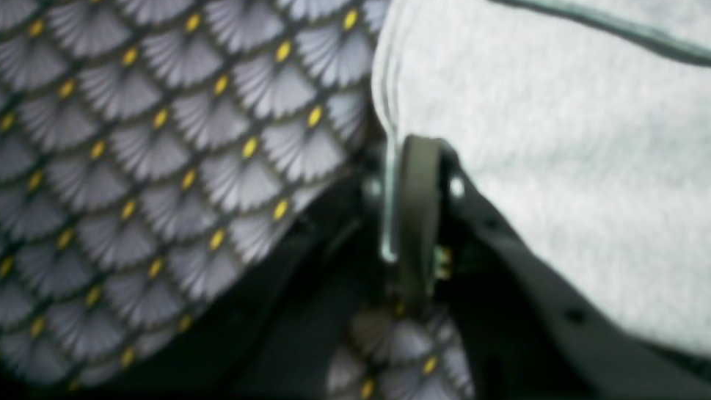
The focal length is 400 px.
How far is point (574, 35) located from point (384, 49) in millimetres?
67

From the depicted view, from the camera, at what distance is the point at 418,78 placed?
0.448 feet

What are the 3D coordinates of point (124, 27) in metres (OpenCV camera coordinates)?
(-0.090, -0.068, 0.165)

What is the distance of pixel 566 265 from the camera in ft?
0.43

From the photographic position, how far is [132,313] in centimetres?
17.7

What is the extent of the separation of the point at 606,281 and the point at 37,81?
23.2 centimetres

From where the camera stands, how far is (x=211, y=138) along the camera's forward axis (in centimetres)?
16.3

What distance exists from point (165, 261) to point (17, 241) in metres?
0.06

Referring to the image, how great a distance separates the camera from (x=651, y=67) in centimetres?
12.4

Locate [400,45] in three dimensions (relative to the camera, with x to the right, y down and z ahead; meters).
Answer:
(0.016, -0.054, 0.137)

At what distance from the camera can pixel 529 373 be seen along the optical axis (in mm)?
62

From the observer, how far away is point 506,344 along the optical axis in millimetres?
71

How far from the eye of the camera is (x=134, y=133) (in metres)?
0.17

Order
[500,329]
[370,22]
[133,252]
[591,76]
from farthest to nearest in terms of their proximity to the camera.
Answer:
[133,252] > [370,22] > [591,76] > [500,329]

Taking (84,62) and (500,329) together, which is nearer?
(500,329)

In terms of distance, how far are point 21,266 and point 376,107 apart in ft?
0.53

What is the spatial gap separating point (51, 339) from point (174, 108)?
0.363 feet

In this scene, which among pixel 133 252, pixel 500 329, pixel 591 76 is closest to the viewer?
pixel 500 329

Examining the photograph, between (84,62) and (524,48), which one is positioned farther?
(84,62)

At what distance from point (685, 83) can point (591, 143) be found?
38 mm

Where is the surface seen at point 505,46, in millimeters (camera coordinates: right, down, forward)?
(52, -54, 132)

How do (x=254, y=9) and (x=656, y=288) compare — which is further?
(x=254, y=9)

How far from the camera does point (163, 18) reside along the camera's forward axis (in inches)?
6.39
